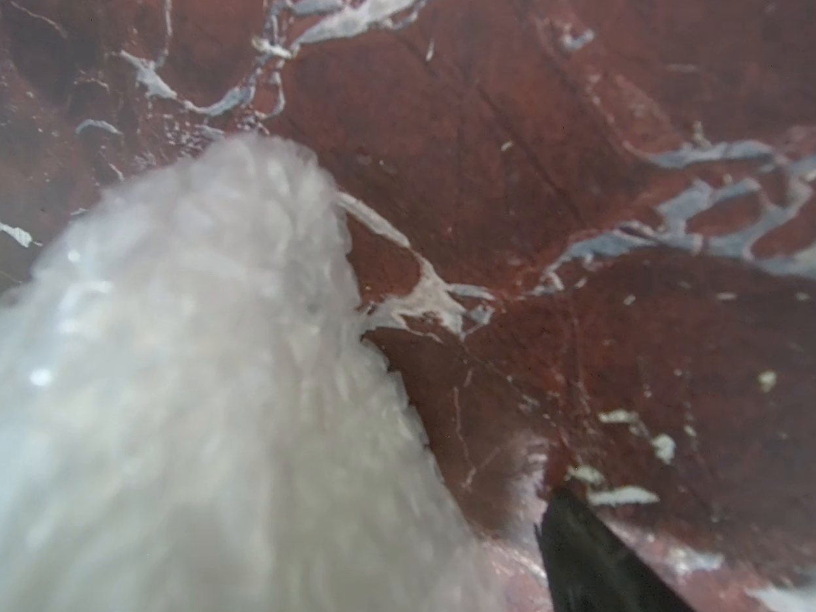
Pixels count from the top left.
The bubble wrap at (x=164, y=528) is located 0.044 metres from the end effector's fingertips.
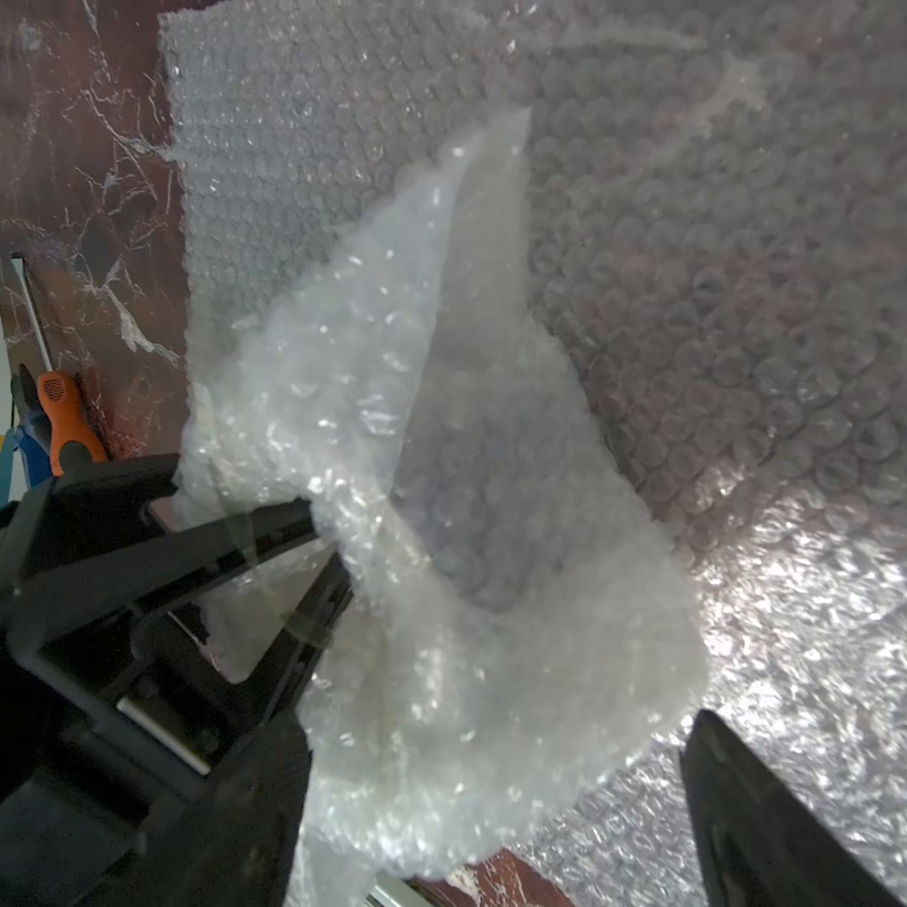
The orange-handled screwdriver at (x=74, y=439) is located 0.395 metres from the end effector's fingertips.
